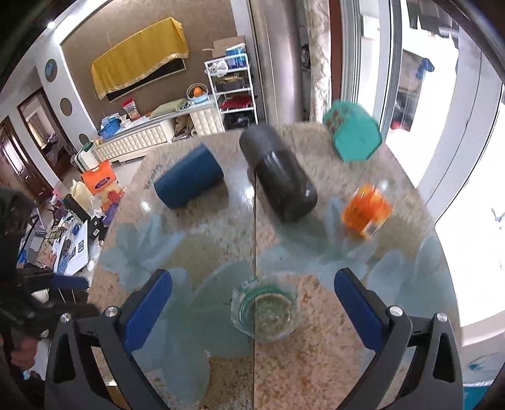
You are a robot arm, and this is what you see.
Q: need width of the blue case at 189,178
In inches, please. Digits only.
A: 2.8
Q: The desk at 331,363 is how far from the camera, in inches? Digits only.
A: 6.3
